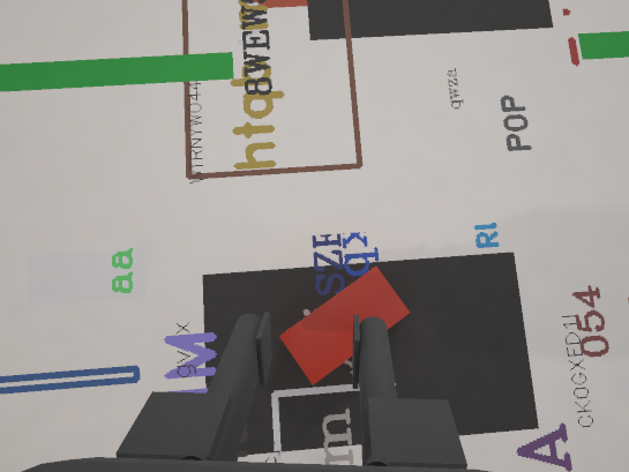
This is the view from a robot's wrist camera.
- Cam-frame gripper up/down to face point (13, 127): up
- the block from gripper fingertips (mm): 23
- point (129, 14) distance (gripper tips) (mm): 182
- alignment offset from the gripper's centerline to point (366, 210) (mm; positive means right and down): [21, -24]
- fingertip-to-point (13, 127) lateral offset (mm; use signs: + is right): -144
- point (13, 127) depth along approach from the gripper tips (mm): 76
